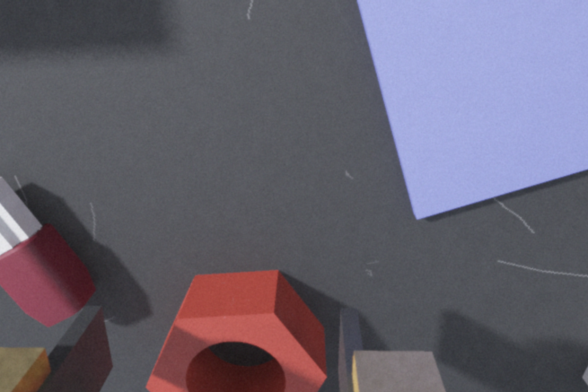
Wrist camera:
> What is the distance between the camera and the nut? Reply in plain English.
Maybe 13.6 centimetres.
> In gripper coordinates, how is the tile seen at [502, 92] offset from the fingertips? Reply in plain English.
Looks like 6.2 centimetres to the right, 5.0 centimetres up and 2.2 centimetres forward.
> Given the wrist camera frame, should the end effector be moved up or down to point directly at the nut? Reply in plain English.
Down, toward the nut.
